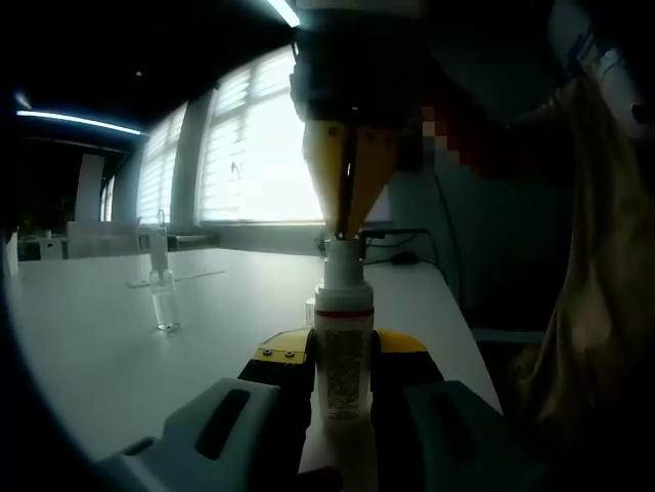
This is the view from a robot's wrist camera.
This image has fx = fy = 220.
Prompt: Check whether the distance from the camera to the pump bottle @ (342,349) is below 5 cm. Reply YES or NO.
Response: NO

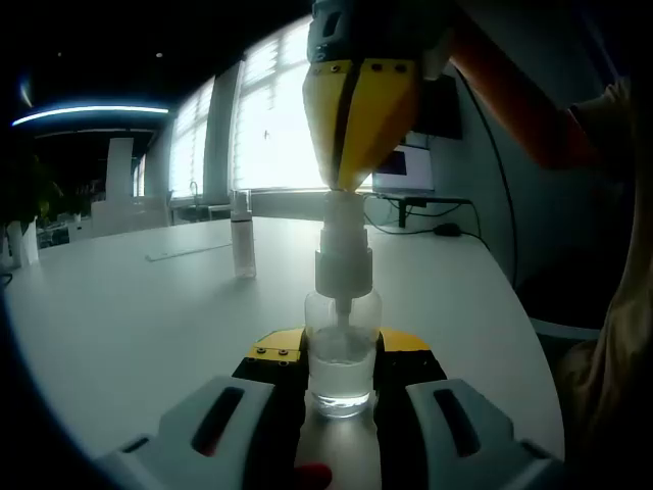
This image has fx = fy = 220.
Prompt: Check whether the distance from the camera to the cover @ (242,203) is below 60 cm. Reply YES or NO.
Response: YES

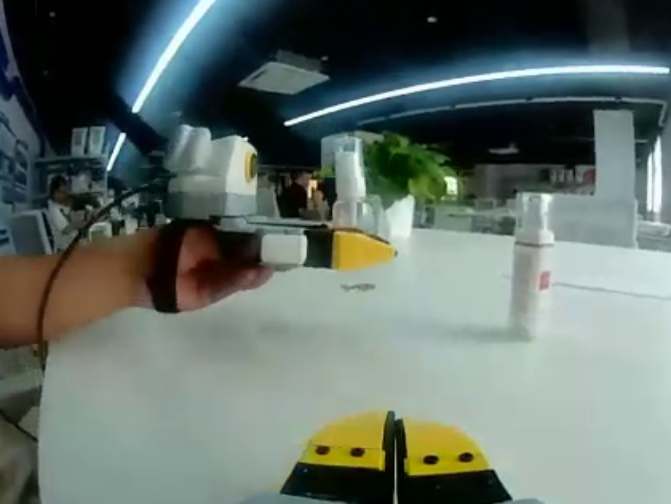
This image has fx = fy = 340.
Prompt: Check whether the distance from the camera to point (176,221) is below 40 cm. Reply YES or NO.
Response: YES

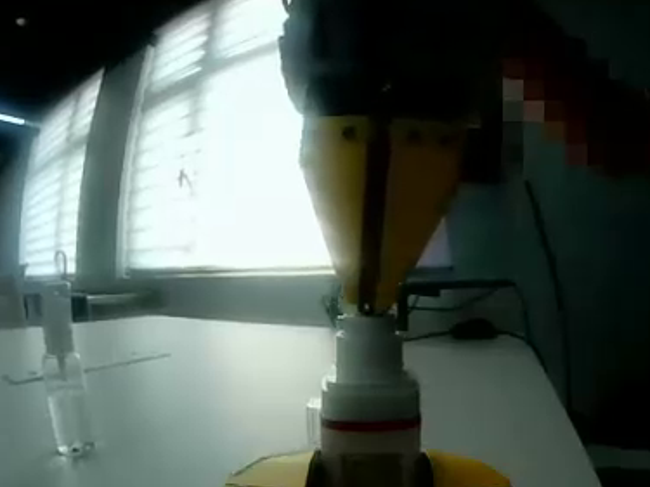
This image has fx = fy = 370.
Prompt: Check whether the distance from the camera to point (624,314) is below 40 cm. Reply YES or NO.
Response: NO

